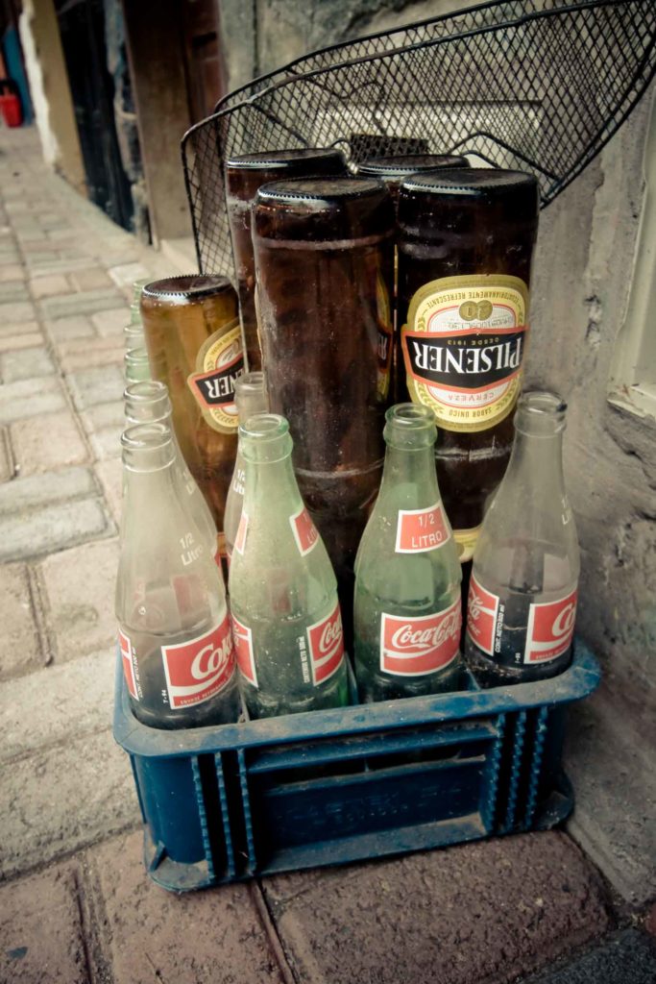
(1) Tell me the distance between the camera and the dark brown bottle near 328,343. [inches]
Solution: 21.9 inches
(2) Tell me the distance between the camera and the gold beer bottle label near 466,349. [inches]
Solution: 22.4 inches
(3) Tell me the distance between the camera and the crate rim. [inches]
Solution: 23.5 inches
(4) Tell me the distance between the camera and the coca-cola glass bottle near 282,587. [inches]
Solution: 23.1 inches
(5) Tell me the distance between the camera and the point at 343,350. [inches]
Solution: 22.1 inches
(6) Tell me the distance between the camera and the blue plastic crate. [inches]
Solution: 25.0 inches
